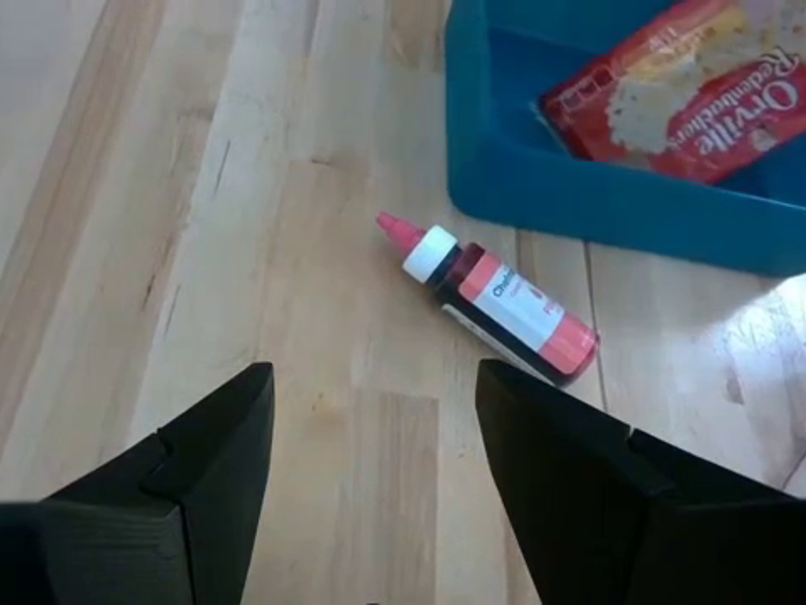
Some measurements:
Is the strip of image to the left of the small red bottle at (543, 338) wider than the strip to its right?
yes
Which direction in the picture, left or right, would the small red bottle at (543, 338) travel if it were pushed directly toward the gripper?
left
